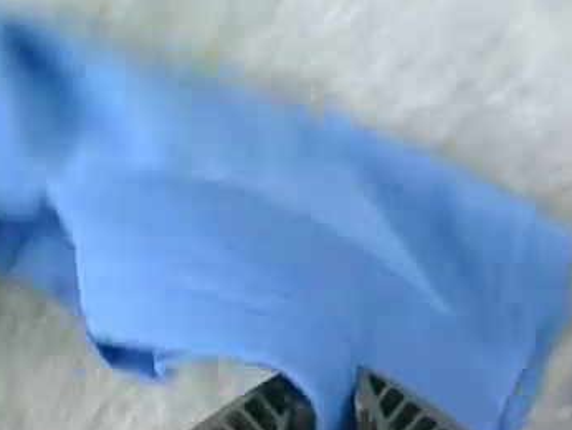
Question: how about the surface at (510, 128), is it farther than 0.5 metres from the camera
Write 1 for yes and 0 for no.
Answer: 0

